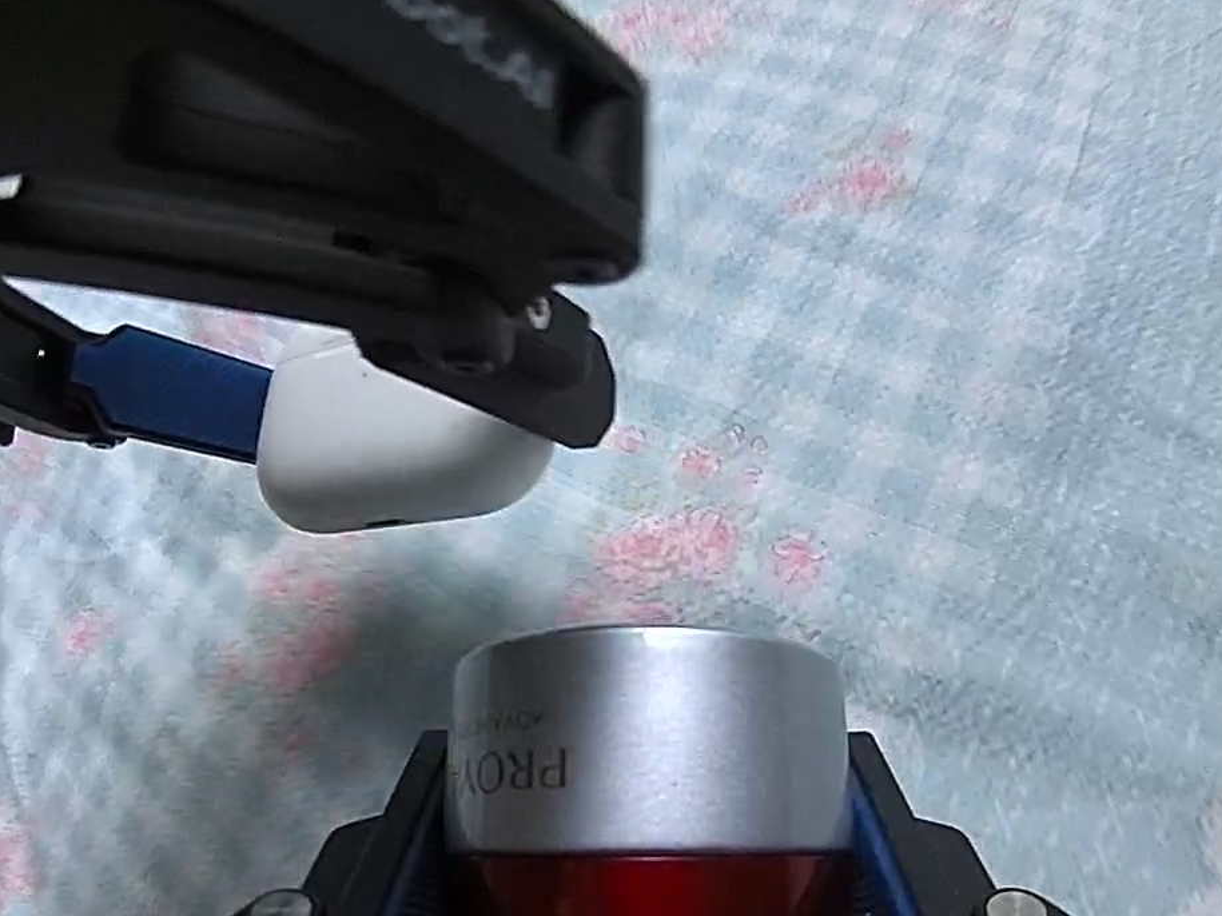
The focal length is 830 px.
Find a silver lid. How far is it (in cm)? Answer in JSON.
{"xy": [590, 740], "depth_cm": 8.8}
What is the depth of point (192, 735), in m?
0.179
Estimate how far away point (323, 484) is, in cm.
11.7
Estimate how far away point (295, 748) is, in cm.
17.1
